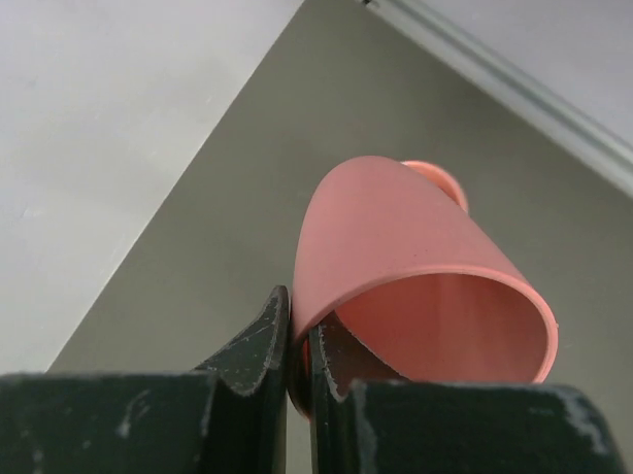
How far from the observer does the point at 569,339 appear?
15.42 inches

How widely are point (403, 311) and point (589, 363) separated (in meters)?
0.321

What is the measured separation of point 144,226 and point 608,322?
0.564 m

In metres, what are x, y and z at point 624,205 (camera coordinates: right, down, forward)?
(0.287, -0.029, 0.377)

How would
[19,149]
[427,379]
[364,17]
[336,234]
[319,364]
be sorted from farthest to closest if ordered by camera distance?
[364,17] > [19,149] > [427,379] > [336,234] > [319,364]

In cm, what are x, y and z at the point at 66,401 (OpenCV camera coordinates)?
(-2.0, 1.3, 3.2)

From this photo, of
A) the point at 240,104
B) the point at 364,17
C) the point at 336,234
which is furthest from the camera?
the point at 240,104

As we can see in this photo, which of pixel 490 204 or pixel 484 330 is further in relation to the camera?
pixel 490 204

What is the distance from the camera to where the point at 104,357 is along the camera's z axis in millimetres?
597

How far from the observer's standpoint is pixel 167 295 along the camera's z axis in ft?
1.823

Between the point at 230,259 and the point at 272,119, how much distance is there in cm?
18.5

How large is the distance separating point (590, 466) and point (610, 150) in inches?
17.21

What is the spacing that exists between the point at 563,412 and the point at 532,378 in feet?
0.338

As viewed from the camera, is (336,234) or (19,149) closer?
(336,234)

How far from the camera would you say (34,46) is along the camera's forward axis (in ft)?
1.008

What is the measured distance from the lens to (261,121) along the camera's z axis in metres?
0.505

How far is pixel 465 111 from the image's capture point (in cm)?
42.3

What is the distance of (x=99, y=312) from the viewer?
1.968 feet

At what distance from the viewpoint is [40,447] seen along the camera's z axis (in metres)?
0.030

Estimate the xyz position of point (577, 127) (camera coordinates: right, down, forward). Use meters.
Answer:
(0.248, -0.104, 0.383)

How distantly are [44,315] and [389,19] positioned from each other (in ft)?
1.942

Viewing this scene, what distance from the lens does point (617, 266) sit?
379mm

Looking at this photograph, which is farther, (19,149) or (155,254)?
(155,254)
